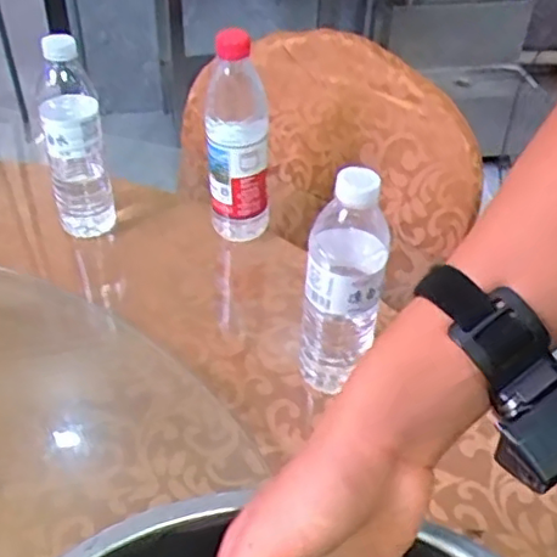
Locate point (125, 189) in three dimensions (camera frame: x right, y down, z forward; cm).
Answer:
(-18.2, -10.6, 83.8)

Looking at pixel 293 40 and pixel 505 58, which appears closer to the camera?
pixel 293 40

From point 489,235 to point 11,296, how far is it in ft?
1.724

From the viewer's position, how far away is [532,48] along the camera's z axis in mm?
2211

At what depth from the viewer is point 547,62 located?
7.547 feet

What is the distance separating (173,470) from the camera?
56.9cm

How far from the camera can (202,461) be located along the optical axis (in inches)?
22.73

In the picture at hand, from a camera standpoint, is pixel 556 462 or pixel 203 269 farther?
pixel 203 269

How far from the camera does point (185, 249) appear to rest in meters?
0.811

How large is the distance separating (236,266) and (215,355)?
0.128 metres

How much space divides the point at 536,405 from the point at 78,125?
0.546 meters

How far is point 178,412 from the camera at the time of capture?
61.6 centimetres

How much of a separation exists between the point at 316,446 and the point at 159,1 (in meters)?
1.930

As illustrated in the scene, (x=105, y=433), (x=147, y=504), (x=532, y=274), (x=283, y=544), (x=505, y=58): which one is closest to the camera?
(x=283, y=544)

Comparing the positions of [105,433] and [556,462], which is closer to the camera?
[556,462]

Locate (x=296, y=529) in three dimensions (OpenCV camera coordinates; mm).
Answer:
(8, 109, 303)

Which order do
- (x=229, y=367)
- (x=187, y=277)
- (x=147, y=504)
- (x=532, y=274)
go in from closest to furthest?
(x=532, y=274)
(x=147, y=504)
(x=229, y=367)
(x=187, y=277)

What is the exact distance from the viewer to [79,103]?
73.5cm

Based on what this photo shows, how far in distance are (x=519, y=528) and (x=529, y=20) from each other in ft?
6.315

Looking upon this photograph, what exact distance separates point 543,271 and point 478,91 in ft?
5.970

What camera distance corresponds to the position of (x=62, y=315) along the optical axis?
699mm

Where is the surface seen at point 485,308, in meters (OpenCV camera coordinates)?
(0.096, 0.014, 0.328)

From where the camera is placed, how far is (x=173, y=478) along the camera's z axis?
563mm
